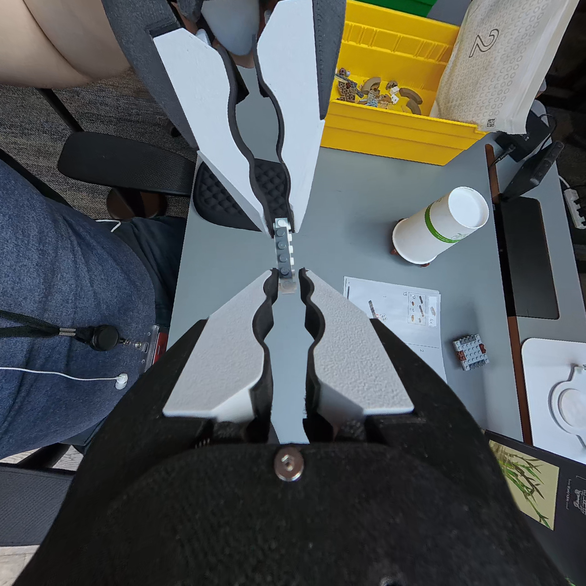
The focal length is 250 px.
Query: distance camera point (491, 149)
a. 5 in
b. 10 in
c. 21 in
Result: c.
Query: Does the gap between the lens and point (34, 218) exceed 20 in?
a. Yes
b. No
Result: b.
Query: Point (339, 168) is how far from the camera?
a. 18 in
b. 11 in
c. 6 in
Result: a.
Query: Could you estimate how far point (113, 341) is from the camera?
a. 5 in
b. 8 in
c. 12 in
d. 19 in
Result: c.
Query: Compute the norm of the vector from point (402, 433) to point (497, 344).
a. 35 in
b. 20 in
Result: b.
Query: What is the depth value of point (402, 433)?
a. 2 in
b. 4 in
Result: a.
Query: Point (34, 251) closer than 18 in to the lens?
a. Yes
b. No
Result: a.
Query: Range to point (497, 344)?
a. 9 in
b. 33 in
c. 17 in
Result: c.
